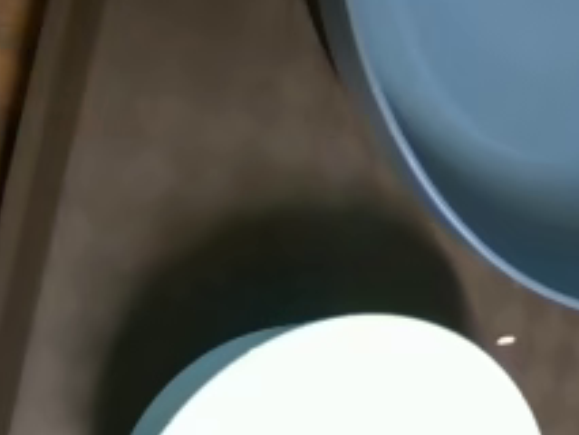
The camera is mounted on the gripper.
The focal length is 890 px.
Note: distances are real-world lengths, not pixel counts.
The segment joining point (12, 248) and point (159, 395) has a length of 5.4 cm.
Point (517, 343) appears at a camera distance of 28.3 cm.
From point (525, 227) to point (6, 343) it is 14.8 cm.
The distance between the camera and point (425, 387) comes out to 23.8 cm.
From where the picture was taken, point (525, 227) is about 25.9 cm away.
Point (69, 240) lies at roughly 22.2 cm from the camera.
